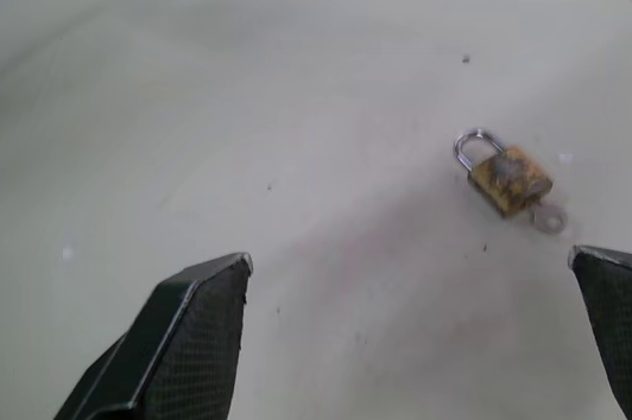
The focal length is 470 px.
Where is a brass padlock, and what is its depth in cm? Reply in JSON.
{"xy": [511, 178], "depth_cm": 17.7}
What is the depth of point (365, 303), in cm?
16.1
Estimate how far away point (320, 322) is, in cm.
15.7
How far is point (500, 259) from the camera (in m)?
0.163
